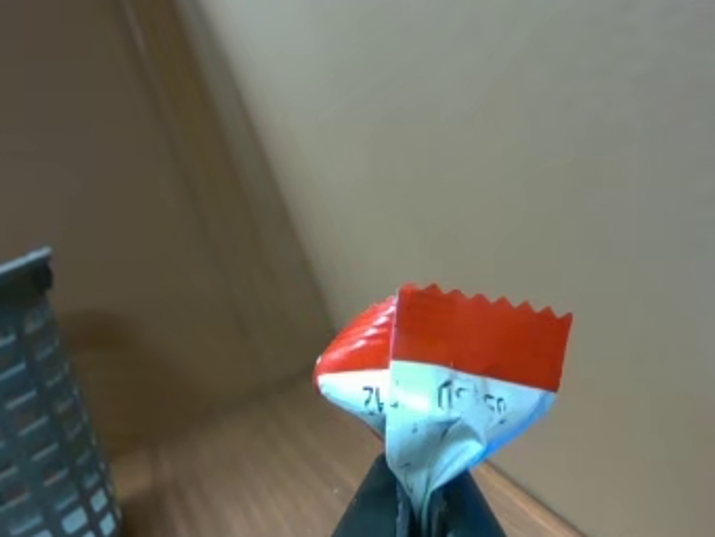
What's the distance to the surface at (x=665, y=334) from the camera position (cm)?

26.2 centimetres.

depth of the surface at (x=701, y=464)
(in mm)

275 millimetres.

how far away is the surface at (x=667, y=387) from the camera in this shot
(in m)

0.275 metres.

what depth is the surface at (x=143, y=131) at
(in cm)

89.8 centimetres.

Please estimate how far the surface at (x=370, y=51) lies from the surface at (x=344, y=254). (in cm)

31.1 centimetres.

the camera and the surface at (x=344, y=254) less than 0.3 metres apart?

No.

